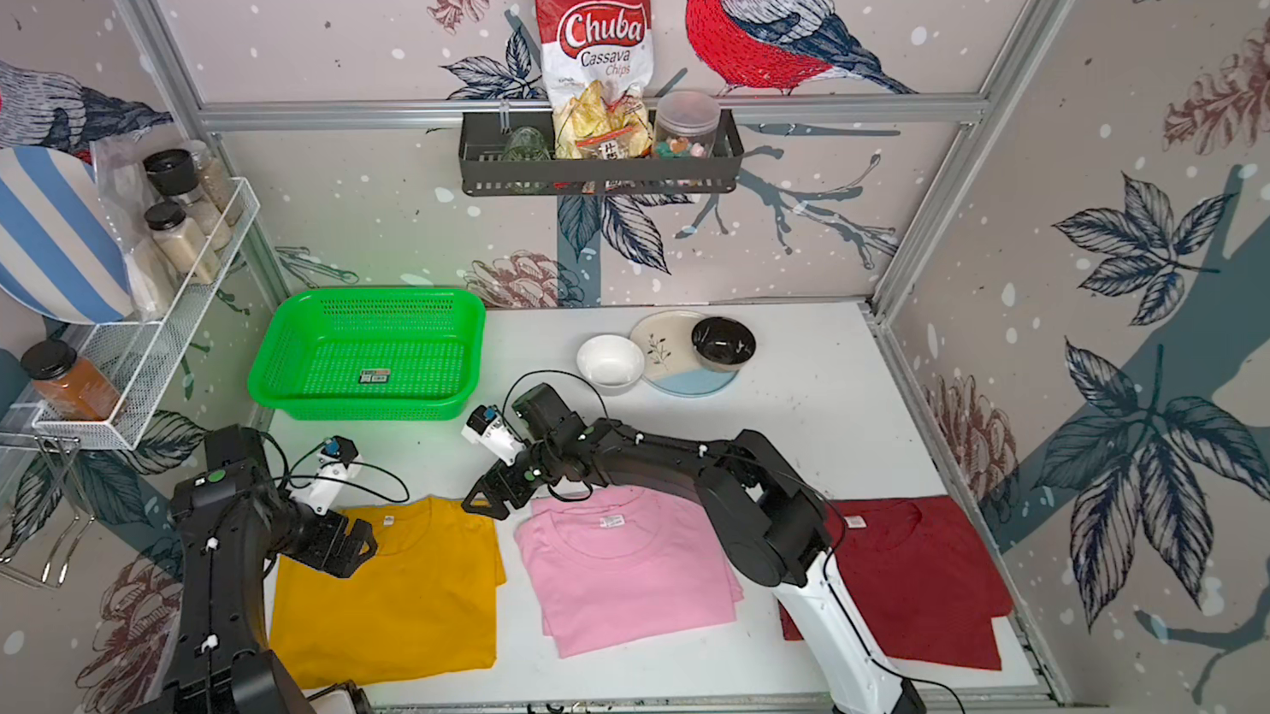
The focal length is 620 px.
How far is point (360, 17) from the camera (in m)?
0.88
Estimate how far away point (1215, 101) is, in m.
0.64
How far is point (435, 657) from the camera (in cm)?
81.5
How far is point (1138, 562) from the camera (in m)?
0.74
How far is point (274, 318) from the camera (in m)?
1.09
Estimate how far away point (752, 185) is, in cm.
110.8
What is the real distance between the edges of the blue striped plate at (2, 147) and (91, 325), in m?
0.20
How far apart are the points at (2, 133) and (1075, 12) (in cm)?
129.7
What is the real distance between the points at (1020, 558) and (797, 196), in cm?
67.5
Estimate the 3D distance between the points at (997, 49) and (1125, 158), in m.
0.28
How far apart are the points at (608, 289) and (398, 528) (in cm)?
61.9
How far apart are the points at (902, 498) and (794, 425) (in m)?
0.20
